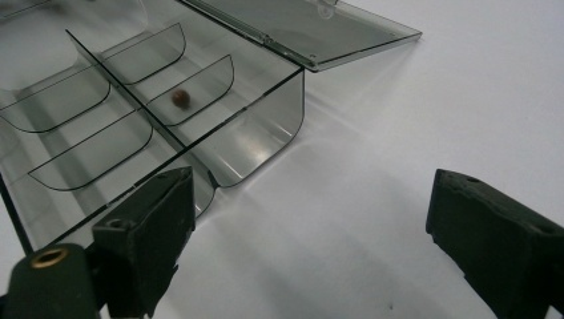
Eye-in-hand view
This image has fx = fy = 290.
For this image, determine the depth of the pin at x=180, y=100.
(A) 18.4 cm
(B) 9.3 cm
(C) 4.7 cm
(A)
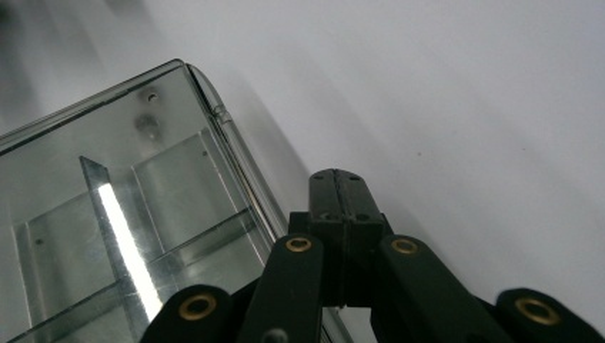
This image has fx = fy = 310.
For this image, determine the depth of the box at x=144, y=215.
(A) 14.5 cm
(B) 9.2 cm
(A)
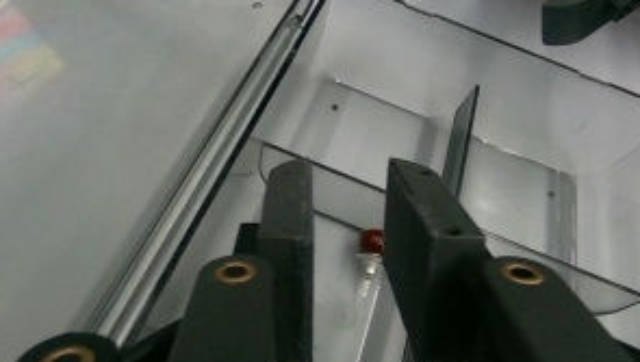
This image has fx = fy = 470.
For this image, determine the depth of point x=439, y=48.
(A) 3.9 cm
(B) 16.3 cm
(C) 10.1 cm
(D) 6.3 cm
(B)
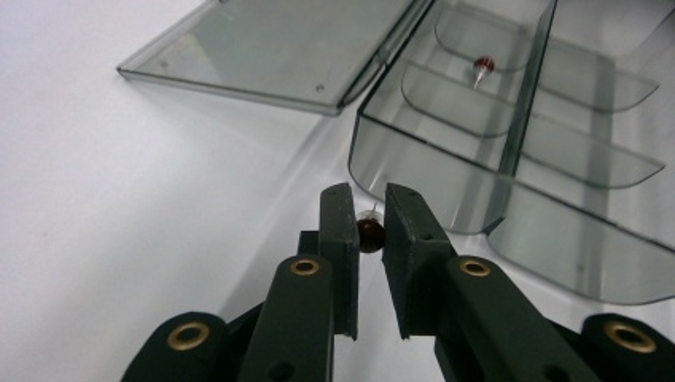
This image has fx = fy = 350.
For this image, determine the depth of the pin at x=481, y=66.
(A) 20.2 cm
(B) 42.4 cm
(A)
